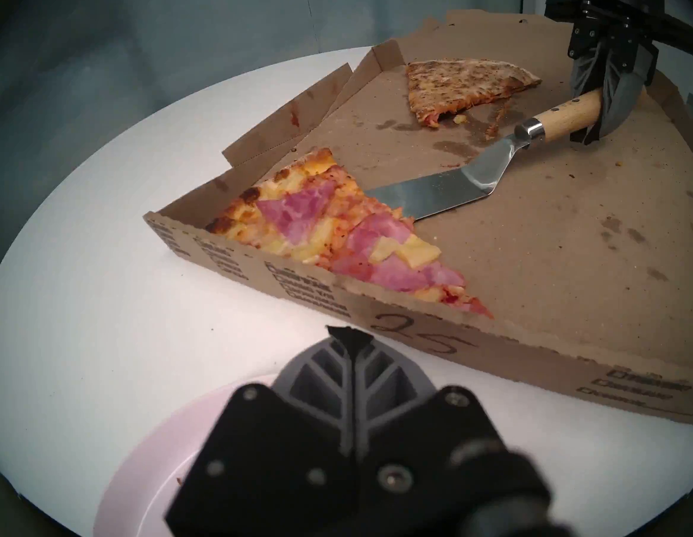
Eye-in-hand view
When the surface at (388, 518) and the pizza slice at (326, 234) are compared by distance to the camera, the closer is the surface at (388, 518).
Seen from the camera, of the pale pink plate at (141, 460) and the surface at (372, 158) the further one is the surface at (372, 158).
Between the surface at (306, 296) and the surface at (437, 439), the lens is nearest to the surface at (437, 439).
Between the pale pink plate at (141, 460) and the pizza slice at (326, 234), the distance is 0.159 m.
Relative to the camera, the surface at (153, 59) sits at a depth of 0.552 m.
From the camera's viewpoint, the farther of the surface at (579, 504) and the surface at (136, 412) is the surface at (136, 412).
